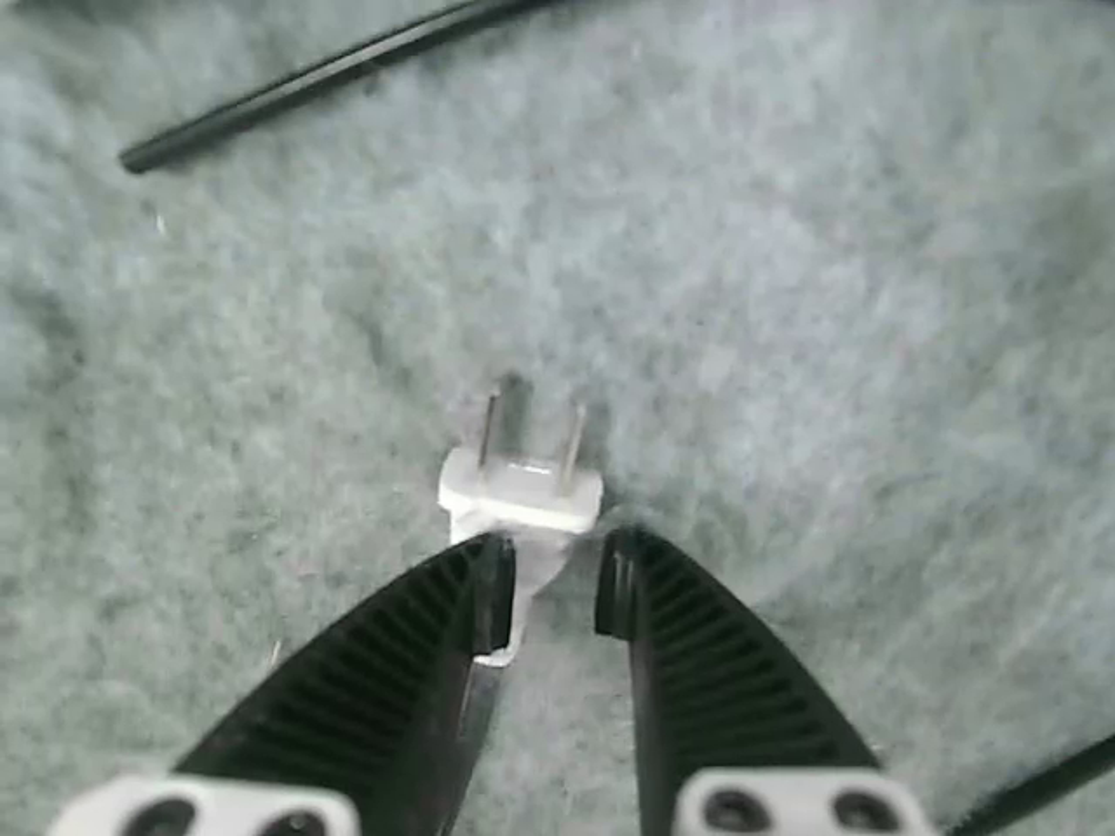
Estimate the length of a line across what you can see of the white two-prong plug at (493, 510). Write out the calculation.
Physical size ≈ 2.3 cm
Endpoints: (441, 479), (568, 556)
Size in the image = √((568 - 441)² + (556 - 479)²) = 149 px
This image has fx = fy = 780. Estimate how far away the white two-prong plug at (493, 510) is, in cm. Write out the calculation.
Depth = focal length · physical size / size in the image = 780 · 2.3 / 149 = 12.0 cm
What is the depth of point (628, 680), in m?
0.144
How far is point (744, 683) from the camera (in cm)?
9.3
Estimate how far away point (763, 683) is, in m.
0.093
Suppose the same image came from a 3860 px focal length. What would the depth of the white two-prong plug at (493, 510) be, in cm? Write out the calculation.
Depth = focal length · physical size / size in the image = 3860 · 2.3 / 149 = 59.6 cm
